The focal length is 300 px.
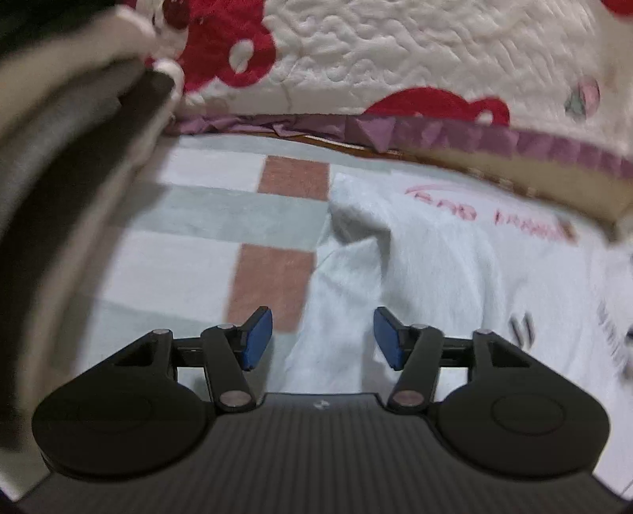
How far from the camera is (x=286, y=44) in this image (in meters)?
0.259

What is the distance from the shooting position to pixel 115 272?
0.183 meters

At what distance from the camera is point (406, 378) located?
69 millimetres

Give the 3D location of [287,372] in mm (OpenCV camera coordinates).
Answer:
(-19, 74, 163)

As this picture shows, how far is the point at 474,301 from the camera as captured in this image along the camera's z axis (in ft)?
0.601

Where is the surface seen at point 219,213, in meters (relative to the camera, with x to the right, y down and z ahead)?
(-0.084, -0.028, 0.239)

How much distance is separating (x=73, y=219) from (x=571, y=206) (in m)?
0.660

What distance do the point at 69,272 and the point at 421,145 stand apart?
38.4 cm

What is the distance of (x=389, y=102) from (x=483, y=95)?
118 millimetres

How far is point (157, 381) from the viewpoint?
0.198 ft

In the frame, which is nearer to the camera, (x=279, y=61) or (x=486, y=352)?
(x=486, y=352)

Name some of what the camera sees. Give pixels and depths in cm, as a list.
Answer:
- cream quilt (376, 59): 26.8 cm
- checked floor (190, 206): 23.9 cm
- white T-shirt (455, 277): 18.9 cm

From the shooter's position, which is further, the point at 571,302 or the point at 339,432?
the point at 571,302

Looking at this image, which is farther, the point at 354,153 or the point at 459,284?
the point at 354,153

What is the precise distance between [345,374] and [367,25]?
0.315 m

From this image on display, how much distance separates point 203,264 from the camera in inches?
8.02

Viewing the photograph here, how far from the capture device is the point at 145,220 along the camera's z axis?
22.0 cm

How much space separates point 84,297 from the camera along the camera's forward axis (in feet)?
0.536
